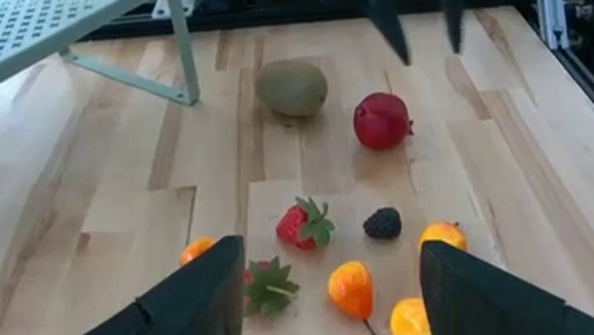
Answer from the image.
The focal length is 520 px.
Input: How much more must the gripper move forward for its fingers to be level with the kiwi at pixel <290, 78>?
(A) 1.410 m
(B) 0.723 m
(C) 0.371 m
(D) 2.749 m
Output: (C) 0.371 m
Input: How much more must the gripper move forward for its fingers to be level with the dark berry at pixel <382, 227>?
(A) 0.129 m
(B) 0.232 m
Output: (B) 0.232 m
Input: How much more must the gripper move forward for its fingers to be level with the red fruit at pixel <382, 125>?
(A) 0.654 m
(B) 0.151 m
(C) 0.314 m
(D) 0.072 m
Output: (C) 0.314 m
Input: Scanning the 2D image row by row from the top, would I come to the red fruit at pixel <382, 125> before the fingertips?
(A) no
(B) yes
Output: (B) yes
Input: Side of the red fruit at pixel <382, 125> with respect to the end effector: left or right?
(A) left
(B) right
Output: (B) right
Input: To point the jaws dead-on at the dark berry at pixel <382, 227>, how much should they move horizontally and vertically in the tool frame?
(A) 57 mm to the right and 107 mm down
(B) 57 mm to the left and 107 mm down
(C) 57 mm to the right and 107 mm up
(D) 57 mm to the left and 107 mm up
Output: (A) 57 mm to the right and 107 mm down
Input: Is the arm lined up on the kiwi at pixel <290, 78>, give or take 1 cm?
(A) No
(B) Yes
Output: (A) No
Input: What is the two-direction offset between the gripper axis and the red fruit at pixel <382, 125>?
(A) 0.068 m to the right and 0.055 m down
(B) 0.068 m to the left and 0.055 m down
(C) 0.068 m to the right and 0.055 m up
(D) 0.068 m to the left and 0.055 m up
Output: (A) 0.068 m to the right and 0.055 m down
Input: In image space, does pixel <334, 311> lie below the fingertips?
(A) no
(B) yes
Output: (B) yes
